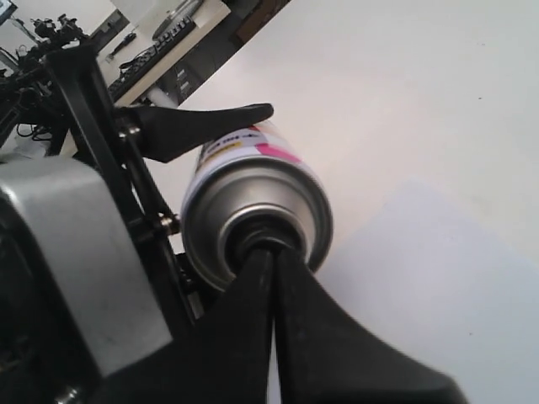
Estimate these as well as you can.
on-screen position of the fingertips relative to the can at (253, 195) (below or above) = below
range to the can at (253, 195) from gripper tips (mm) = 40
